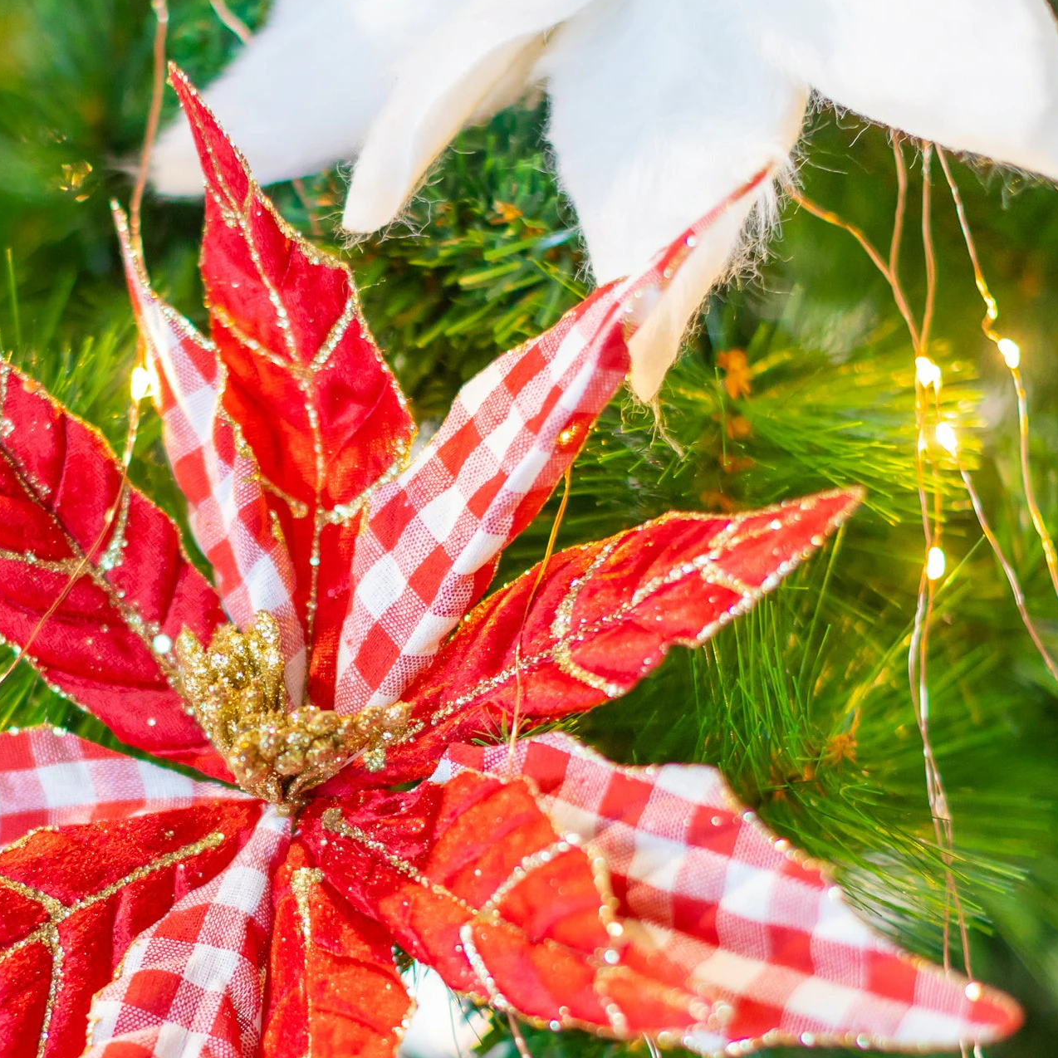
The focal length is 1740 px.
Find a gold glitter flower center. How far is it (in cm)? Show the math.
Pixel: (270, 716)
Endpoints: (173, 646), (378, 769)
Apparent size = sqrt((378 - 173)^2 + (769 - 646)^2) = 239 px
Real size ≈ 4.2 cm
Depth = focal length * real size / apparent size = 1740 * 4.2 / 239 = 30.6 cm
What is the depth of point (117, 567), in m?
0.315
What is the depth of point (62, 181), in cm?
35.4
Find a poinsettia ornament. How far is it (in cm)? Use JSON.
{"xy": [273, 813], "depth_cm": 31.3}
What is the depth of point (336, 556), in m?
0.315
